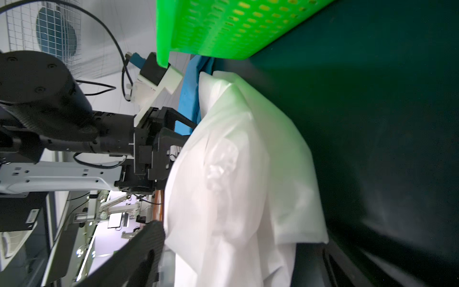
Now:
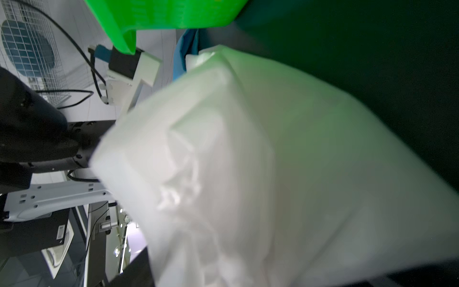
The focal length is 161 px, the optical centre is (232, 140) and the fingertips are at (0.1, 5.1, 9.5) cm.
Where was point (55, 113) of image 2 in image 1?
[86, 102]
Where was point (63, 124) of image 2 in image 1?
[89, 112]
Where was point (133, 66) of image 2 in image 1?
[159, 75]
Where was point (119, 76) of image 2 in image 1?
[146, 80]
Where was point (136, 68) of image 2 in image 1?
[162, 77]
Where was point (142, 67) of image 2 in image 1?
[167, 77]
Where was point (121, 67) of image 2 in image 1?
[149, 74]
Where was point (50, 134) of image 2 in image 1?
[79, 119]
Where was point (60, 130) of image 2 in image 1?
[86, 117]
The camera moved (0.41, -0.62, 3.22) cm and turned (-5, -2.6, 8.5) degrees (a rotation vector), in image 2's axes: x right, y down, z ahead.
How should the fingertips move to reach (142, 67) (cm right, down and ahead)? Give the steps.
In image 1: (167, 77)
Lens distortion: small, but non-square pixels can throw off triangulation
Depth by eye: about 21.3 cm
Right of the camera: about -12.0 cm
Down from the camera: about -9.1 cm
From the fingertips = (right, down, depth) - fingertips = (-12.0, -9.1, 21.3) - (0.1, 5.1, 9.5) = (-12.1, -14.2, 11.8) cm
Between the fingers? no
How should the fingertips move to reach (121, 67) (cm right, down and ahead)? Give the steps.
In image 1: (149, 74)
Lens distortion: small, but non-square pixels can throw off triangulation
Depth by eye: about 20.7 cm
Right of the camera: about -14.3 cm
Down from the camera: about -8.8 cm
From the fingertips = (right, down, depth) - fingertips = (-14.3, -8.8, 20.7) - (0.1, 5.1, 9.5) = (-14.4, -13.9, 11.2) cm
Between the fingers? no
